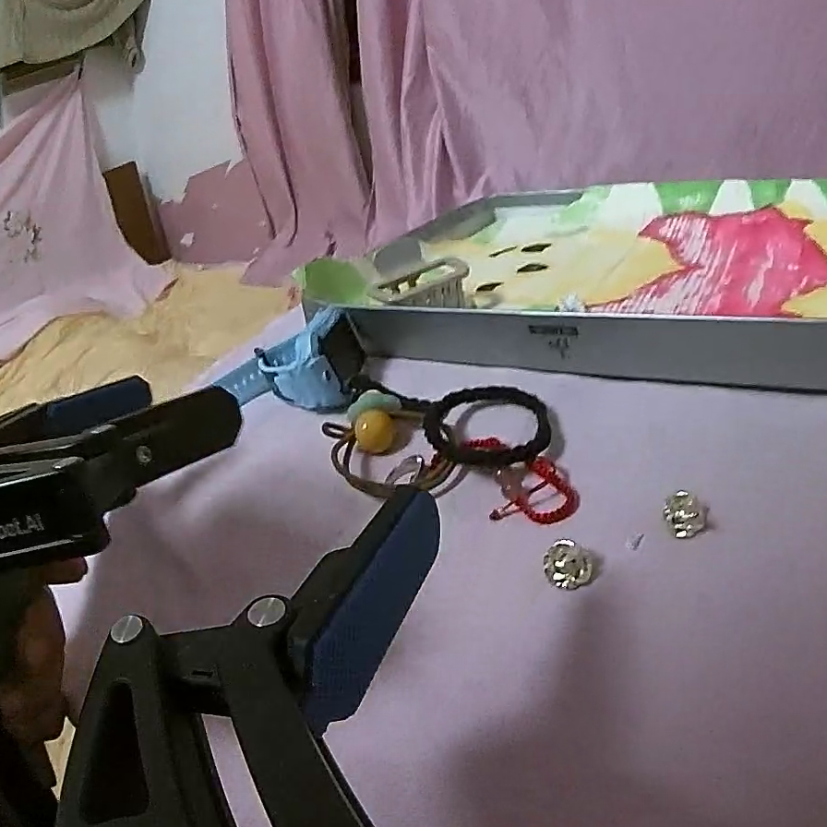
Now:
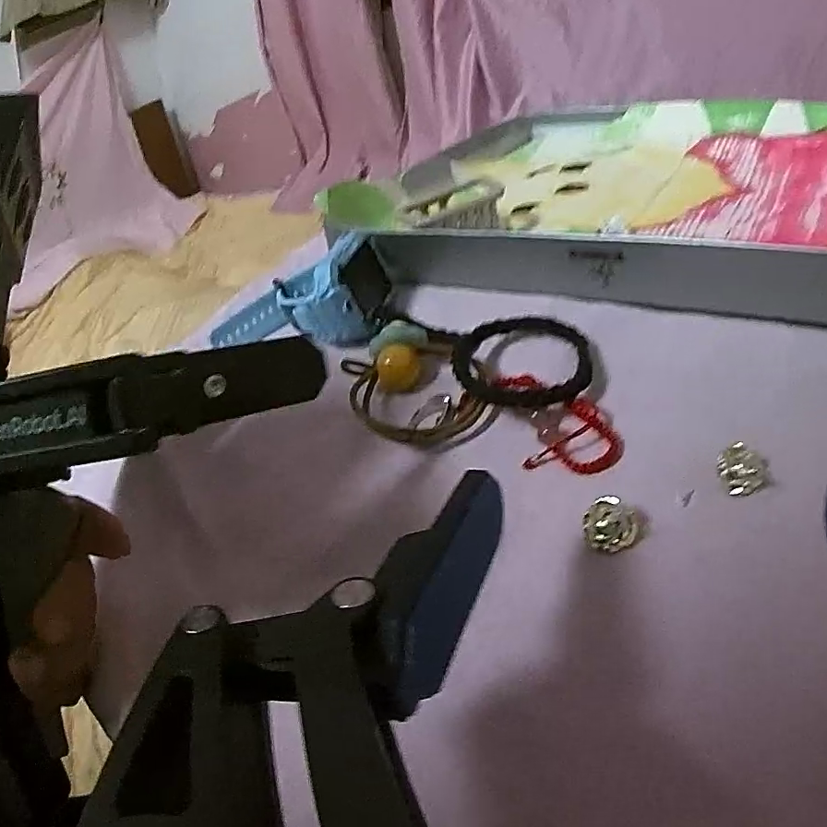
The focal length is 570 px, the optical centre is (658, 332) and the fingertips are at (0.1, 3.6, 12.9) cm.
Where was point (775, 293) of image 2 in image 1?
[718, 360]
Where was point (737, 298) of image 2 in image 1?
[684, 366]
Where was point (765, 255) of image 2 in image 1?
[708, 325]
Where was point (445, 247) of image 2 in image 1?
[415, 323]
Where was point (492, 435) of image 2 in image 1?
[461, 491]
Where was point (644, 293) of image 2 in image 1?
[598, 365]
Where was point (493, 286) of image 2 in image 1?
[460, 359]
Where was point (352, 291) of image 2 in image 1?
[330, 361]
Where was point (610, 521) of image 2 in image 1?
[567, 561]
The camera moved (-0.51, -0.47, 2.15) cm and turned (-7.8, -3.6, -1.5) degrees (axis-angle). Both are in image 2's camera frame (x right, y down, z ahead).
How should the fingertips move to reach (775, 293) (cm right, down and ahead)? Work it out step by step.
Match in image 1: (718, 360)
Lens distortion: too large to triangulate
Depth by eye ≈ 20.9 cm
Right of the camera = (x - centre x) × depth / focal length = (775 - 658) × 20.9 / 570 = 4.3 cm
Down from the camera = (y - centre y) × depth / focal length = (293 - 332) × 20.9 / 570 = -1.4 cm
Offset = (right, down, depth) - fingertips = (4.3, -1.4, 20.9) - (0.1, 3.6, 12.9) = (4.2, -5.0, 8.0) cm
If I closed now, would that point be between the fingertips? no
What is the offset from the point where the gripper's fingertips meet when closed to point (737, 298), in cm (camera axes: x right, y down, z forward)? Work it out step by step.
Match in image 1: (684, 366)
Lens distortion: too large to triangulate
Depth by eye ≈ 21.5 cm
Right of the camera = (x - centre x) × depth / focal length = (737 - 658) × 21.5 / 570 = 3.0 cm
Down from the camera = (y - centre y) × depth / focal length = (298 - 332) × 21.5 / 570 = -1.3 cm
Offset = (right, down, depth) - fingertips = (3.0, -1.3, 21.5) - (0.1, 3.6, 12.9) = (2.9, -4.9, 8.6) cm
If I closed now, would that point be between the fingertips? no
